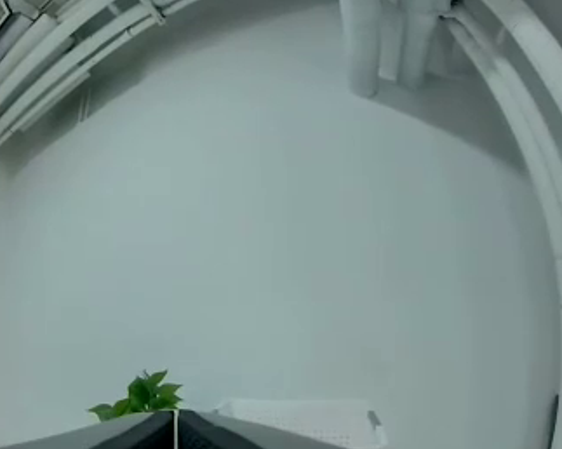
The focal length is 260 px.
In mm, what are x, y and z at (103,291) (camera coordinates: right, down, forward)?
(-864, 318, 1068)

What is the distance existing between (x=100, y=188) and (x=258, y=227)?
3.188ft

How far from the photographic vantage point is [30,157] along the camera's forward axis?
156.3 cm

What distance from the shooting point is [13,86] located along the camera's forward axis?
107.1 cm

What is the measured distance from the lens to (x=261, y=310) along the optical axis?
93.7 centimetres

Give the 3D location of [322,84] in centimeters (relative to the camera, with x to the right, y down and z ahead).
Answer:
(20.6, -60.2, 117.5)

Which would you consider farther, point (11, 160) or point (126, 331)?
point (11, 160)

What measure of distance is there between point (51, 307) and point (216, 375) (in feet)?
3.778

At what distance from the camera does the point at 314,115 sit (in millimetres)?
1135

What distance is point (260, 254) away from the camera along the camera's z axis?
1.001 meters

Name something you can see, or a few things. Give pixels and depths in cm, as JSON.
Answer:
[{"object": "basket", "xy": [310, 423], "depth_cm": 55.3}]

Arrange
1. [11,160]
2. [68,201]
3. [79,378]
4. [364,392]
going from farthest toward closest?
[11,160], [68,201], [79,378], [364,392]

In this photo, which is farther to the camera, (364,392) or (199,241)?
(199,241)

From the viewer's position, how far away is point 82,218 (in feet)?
4.047

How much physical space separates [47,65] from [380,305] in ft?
7.180

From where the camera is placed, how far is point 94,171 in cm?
131.6

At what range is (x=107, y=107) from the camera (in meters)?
1.464

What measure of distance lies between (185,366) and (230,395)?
0.221 m
